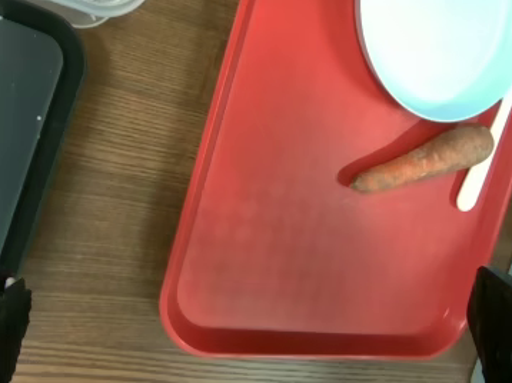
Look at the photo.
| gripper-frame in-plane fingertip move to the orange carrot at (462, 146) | right by 16.6 centimeters / down by 9.8 centimeters |
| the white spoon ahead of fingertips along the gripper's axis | 26.7 centimeters |
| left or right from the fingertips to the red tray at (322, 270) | right |
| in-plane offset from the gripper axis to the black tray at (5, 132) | left by 13.6 centimeters / down by 4.4 centimeters |
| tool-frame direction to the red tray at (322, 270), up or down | down |
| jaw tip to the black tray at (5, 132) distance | 21.5 centimeters |
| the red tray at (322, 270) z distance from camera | 36.2 centimeters |
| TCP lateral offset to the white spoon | right by 19.4 centimeters |
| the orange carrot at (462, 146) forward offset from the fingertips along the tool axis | 24.4 centimeters |
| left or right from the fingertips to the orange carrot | right |
